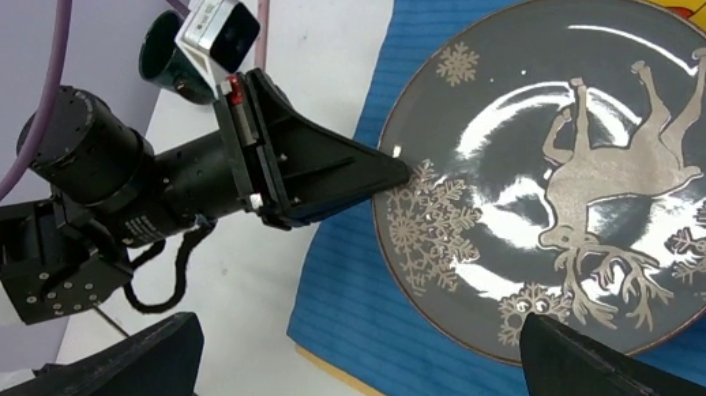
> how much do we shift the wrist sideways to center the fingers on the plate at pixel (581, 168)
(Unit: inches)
4.8 inches to the right
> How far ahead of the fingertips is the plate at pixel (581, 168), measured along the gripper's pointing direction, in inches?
5.7 inches
